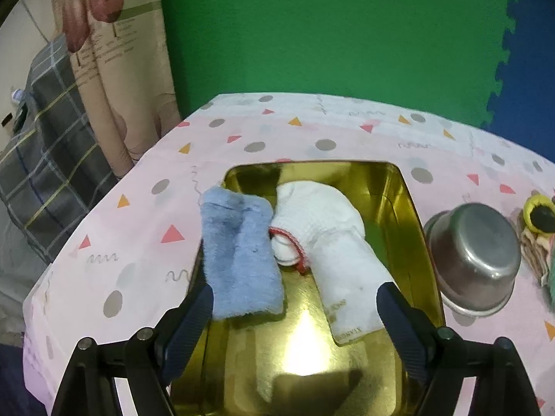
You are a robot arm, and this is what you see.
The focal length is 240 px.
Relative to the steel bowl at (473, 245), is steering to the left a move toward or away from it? Away from.
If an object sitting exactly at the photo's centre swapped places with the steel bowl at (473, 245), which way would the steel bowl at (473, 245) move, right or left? Left.
